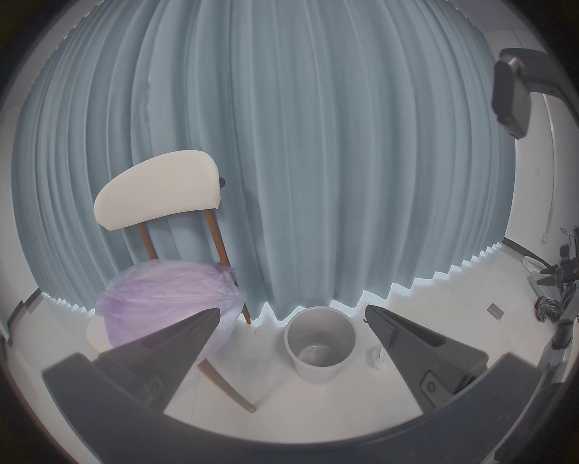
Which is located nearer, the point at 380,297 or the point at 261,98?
the point at 261,98

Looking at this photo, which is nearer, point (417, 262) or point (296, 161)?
point (296, 161)

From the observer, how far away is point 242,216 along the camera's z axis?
0.553 metres

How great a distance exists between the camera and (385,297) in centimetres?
71.5

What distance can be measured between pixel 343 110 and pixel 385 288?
2.695 ft

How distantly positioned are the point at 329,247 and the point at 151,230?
0.648m

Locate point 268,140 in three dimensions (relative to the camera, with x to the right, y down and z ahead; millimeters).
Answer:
(-67, -281, 435)

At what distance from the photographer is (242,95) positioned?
0.394 meters

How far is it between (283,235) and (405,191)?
0.518m

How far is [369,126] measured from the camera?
1.372 feet

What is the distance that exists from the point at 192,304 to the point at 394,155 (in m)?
0.813

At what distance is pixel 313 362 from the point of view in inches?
19.72

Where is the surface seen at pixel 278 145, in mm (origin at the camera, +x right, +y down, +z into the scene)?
(-39, -283, 468)

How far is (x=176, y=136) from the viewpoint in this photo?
39.7 centimetres

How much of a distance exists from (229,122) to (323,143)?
12.95 inches

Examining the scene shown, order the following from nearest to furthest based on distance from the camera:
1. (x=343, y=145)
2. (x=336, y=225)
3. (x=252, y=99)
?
(x=252, y=99), (x=343, y=145), (x=336, y=225)

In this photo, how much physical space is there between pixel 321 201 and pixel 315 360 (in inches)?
23.62

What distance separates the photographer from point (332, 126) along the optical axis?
18.82 inches

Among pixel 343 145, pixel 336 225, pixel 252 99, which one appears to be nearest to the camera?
pixel 252 99

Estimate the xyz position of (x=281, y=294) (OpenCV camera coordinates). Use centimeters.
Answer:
(-3.7, 26.4, 64.1)

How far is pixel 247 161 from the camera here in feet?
1.575

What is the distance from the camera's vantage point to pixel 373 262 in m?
0.709

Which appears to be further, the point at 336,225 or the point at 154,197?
the point at 336,225
